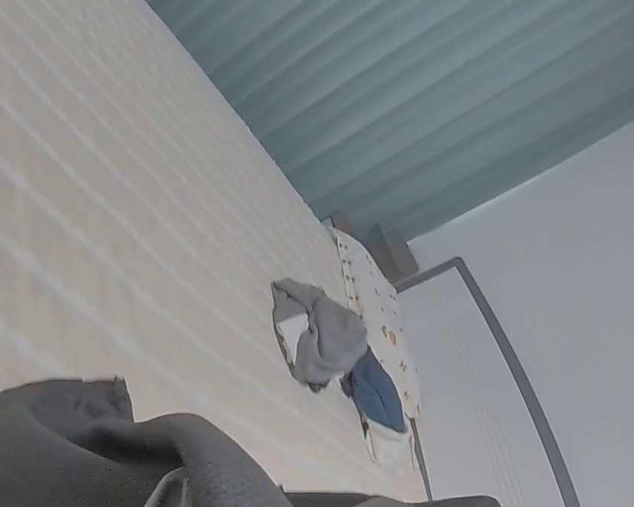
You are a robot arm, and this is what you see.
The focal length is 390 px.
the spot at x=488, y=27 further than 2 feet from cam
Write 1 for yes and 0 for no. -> 1
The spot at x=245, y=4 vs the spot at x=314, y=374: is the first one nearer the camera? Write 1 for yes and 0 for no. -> 0
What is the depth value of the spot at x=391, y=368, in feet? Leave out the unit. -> 4
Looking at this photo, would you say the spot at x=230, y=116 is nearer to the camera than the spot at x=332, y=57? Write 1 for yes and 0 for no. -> 1
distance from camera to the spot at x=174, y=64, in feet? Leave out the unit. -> 3
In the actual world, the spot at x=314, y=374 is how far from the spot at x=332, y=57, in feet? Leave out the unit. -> 4
